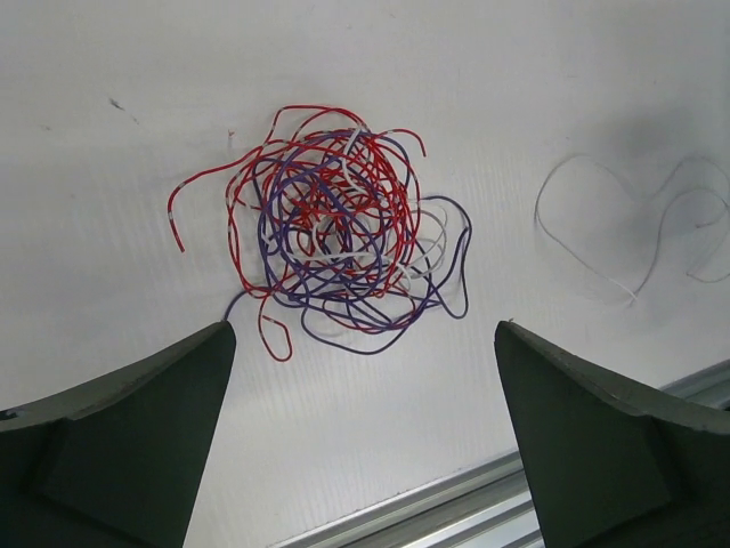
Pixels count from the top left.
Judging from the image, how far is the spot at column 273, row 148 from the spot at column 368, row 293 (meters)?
0.101
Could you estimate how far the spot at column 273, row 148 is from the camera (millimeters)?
254
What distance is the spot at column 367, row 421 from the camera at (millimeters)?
298
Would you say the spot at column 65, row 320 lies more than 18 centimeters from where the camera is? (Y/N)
Y
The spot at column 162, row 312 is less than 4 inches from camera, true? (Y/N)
N
